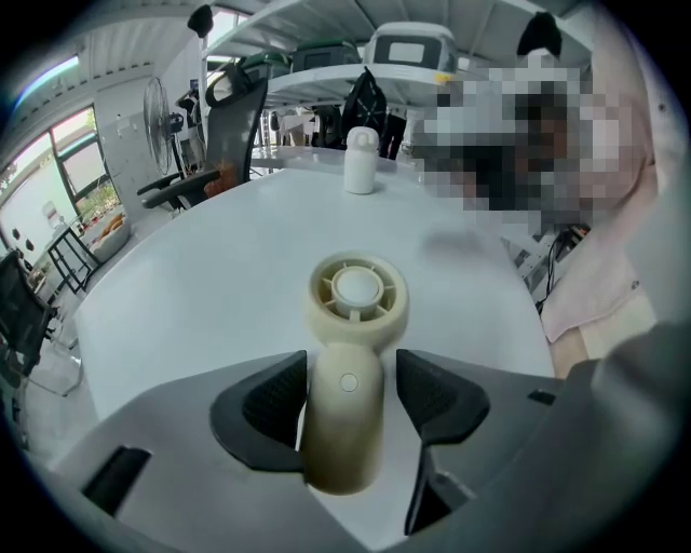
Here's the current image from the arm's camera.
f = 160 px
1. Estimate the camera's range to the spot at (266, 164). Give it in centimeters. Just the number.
70.1
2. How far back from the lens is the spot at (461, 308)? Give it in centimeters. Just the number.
15.0
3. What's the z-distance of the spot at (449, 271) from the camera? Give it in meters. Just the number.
0.188
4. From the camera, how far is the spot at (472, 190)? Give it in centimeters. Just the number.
11.1
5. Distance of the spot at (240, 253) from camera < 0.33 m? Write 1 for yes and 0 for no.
1
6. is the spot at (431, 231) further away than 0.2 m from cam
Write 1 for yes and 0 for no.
1
